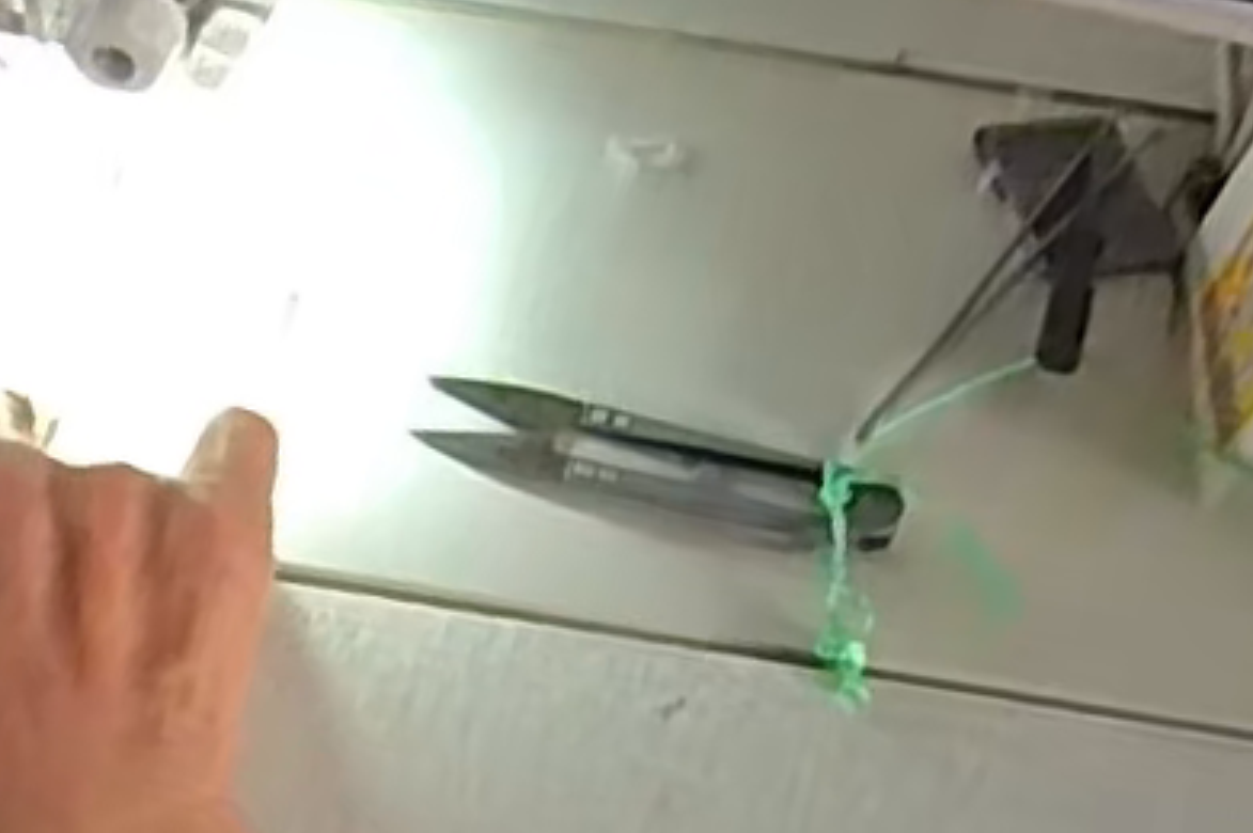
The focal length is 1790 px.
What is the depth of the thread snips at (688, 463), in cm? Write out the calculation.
Edges: (432, 387), (906, 511)
True span ≈ 10.3 cm
Apparent span = √((906 − 432)² + (511 − 387)²) = 490 px
Depth = focal length × true span / apparent span = 1790 × 10.3 / 490 = 37.6 cm
